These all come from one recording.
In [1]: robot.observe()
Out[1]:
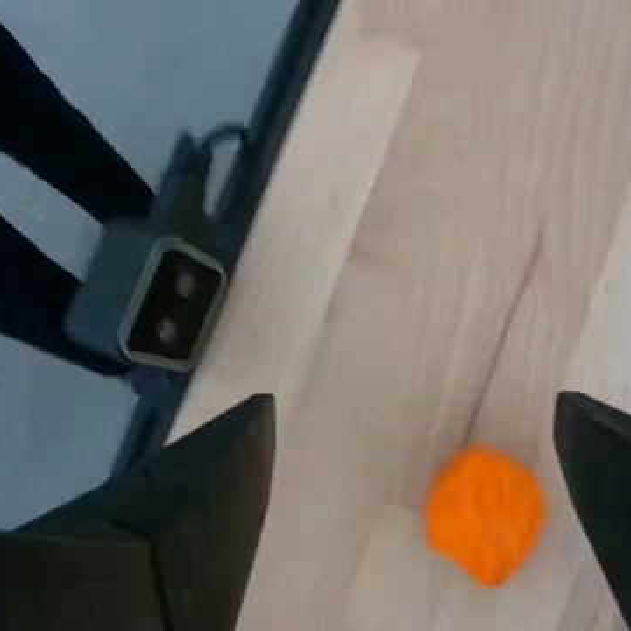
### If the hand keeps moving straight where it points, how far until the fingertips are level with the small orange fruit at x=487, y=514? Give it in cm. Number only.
4.4

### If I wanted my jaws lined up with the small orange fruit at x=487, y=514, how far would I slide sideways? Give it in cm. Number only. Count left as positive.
-2.9

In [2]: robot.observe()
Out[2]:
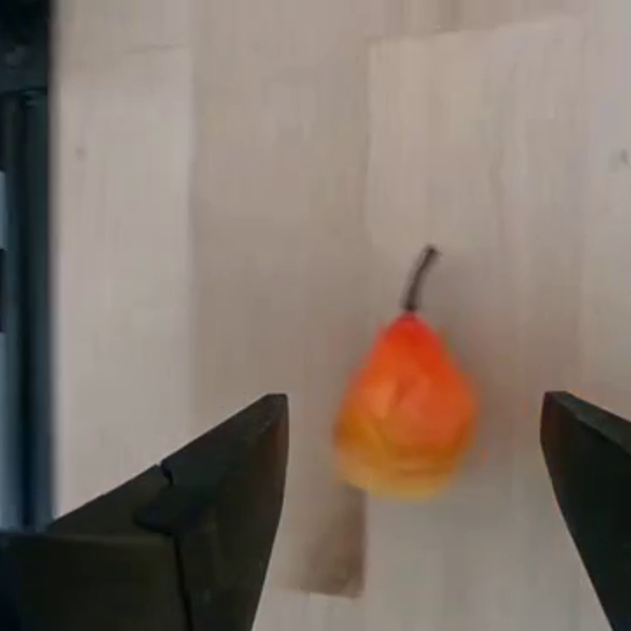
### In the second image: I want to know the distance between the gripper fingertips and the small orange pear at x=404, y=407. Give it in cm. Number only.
0.2

